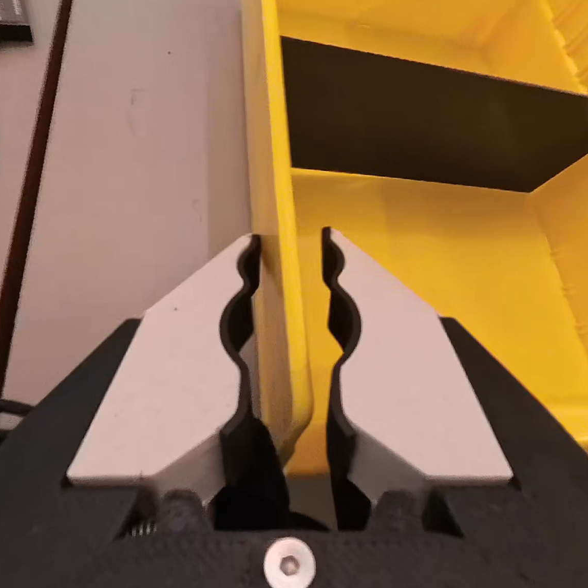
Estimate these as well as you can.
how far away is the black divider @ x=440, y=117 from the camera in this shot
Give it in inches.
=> ~7.5 inches
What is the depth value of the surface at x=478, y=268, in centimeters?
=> ~23.0 centimeters
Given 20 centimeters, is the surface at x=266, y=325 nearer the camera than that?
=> yes
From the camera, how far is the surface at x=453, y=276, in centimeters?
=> ~22.5 centimeters
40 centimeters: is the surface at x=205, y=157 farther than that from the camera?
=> no
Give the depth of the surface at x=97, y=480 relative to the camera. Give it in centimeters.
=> ~6.3 centimeters
